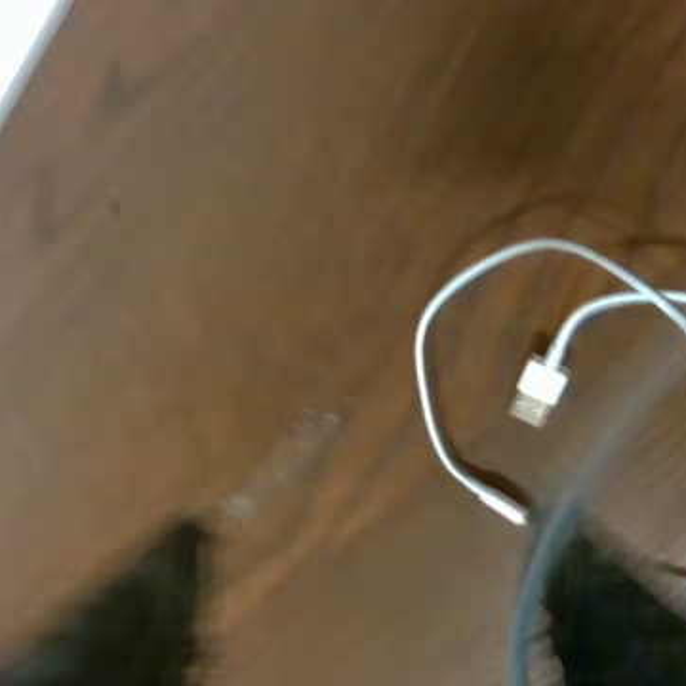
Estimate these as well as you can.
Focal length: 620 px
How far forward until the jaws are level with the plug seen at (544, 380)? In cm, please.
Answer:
Approx. 13 cm
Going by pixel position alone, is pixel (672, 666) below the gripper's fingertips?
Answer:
Yes
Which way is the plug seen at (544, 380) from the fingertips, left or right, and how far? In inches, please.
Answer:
3 in right
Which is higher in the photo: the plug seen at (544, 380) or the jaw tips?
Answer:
The plug seen at (544, 380)
